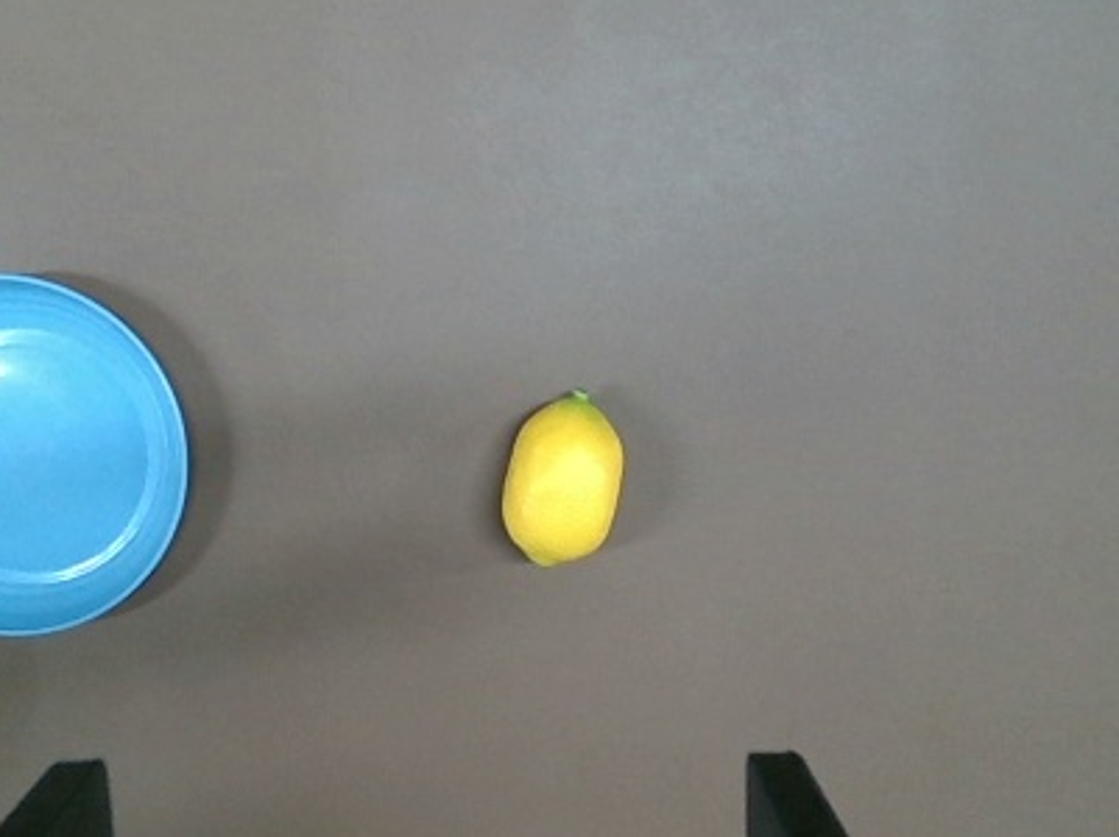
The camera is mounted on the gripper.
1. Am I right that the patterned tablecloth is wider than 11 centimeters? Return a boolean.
I'd need a view that shows the patterned tablecloth, and this one doesn't.
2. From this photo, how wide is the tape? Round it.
I can't find the tape in this picture.
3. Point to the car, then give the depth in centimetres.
I can't find the car in this picture.
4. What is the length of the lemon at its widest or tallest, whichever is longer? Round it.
9 centimeters
